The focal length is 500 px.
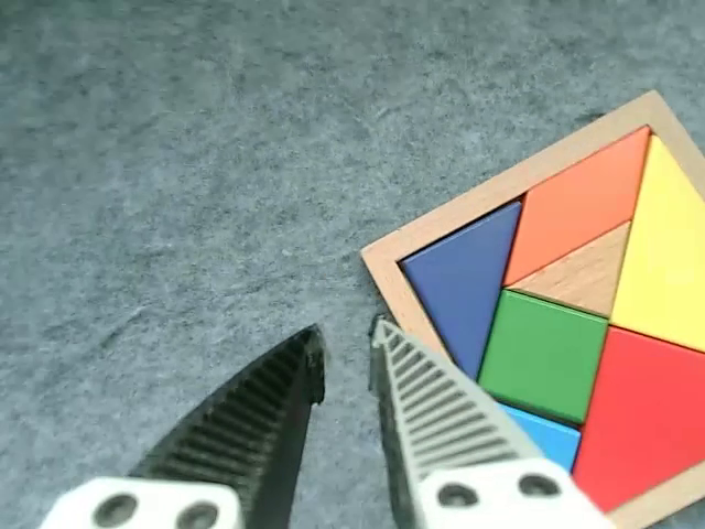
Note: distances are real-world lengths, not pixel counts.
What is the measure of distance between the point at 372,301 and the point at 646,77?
0.132 m

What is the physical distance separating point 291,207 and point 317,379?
0.280 feet

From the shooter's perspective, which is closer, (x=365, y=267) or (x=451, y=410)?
(x=451, y=410)

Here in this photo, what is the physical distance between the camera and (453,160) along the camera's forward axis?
189 mm

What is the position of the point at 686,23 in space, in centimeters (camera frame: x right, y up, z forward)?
(12.7, 9.2, 18.8)

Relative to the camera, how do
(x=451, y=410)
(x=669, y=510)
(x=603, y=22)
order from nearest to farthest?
(x=451, y=410), (x=669, y=510), (x=603, y=22)

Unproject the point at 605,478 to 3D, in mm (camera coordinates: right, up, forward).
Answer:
(81, -68, 159)

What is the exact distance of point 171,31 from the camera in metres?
0.206

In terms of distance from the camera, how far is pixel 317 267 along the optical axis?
0.188m

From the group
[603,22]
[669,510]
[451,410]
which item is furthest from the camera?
[603,22]

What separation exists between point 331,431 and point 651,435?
0.105 metres

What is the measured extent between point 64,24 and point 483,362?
0.218 metres

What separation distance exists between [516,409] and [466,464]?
0.092m

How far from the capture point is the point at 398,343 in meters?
0.121

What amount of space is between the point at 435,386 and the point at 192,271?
0.121m

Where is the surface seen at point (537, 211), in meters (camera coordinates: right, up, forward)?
(0.064, 0.019, 0.173)

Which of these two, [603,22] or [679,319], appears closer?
[679,319]

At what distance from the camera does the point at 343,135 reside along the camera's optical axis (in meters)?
0.194

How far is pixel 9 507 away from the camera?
0.184m

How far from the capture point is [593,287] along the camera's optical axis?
16.8 cm

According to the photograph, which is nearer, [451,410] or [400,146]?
[451,410]

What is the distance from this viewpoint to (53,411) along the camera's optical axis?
0.616ft

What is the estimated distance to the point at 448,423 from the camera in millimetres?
91
